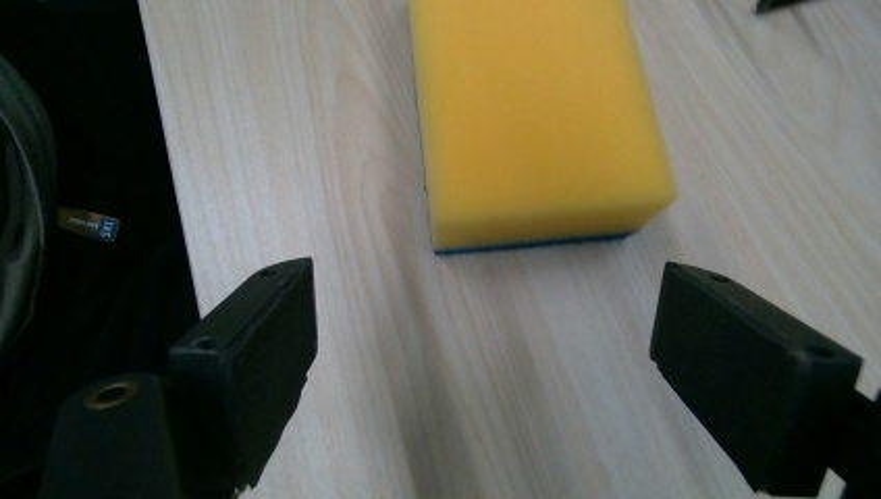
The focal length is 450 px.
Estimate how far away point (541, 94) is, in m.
0.13
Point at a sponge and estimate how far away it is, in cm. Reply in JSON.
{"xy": [530, 115], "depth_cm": 12.9}
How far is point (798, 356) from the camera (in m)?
0.06
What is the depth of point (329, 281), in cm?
15.1
